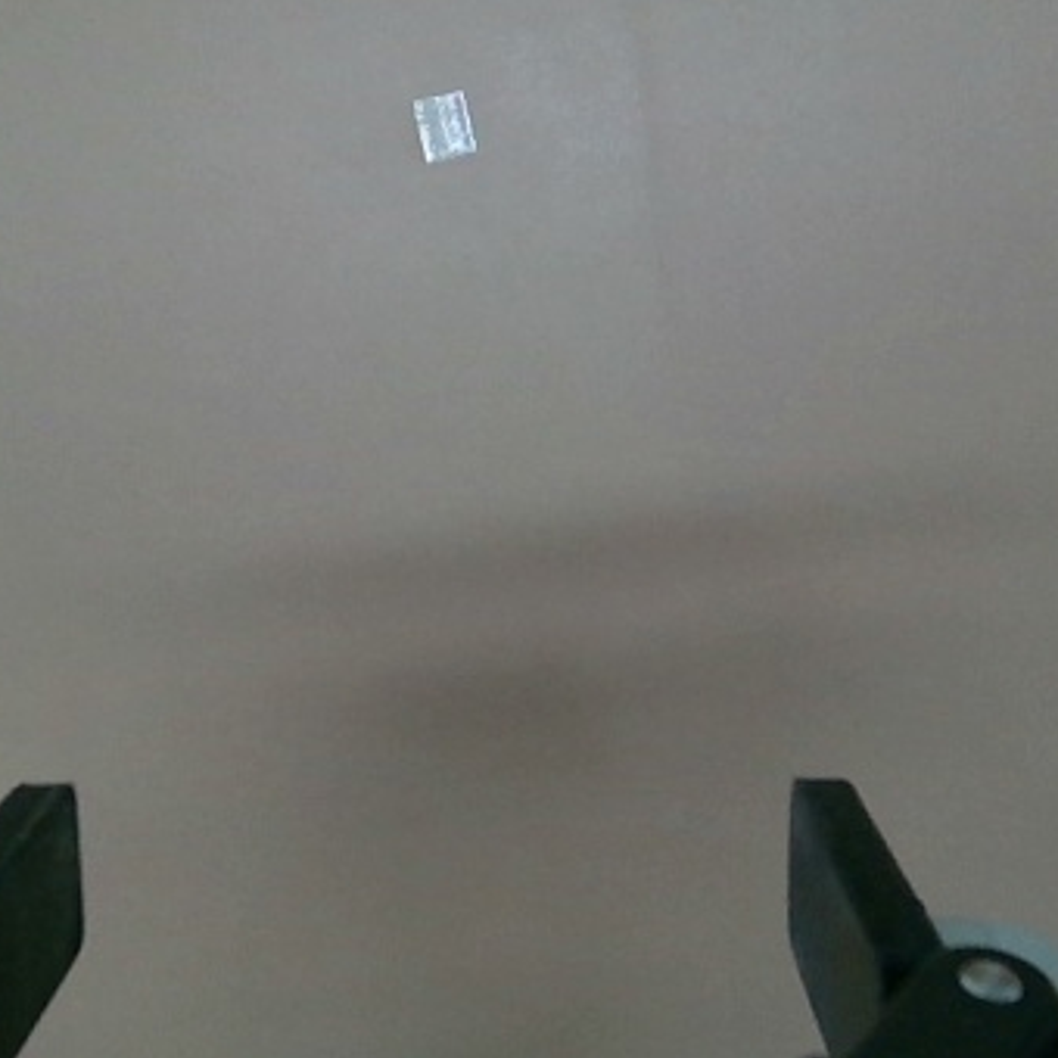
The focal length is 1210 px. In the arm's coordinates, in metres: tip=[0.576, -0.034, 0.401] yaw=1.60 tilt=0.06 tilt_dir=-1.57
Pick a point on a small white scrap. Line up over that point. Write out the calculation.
Small white scrap: pixel (443, 113)
Going straight down, the gripper lands at: (542, 408)
Error right in the image ~ -0.044 m
Error up in the image ~ 0.139 m
Image right, in the arm's axes = (cos(yaw), sin(yaw)) = (cos(1.60), sin(1.60)) = (-0.029, 1.000)
Image up, in the arm's axes = (-sin(yaw), cos(yaw)) = (-1.000, -0.029)
Move = error right * image right + error up * image up = -0.044 * (-0.029, 1.000) + 0.139 * (-1.000, -0.029) = (-0.138, -0.048) m
Target = tip + move = (0.576, -0.034) + (-0.138, -0.048) = (0.438, -0.082) m
Length of the move = sqrt((-0.138)**2 + (-0.048)**2) = 0.146 m
Already lined up (within 0.02 m)? 0.146 >= 0.02, so no
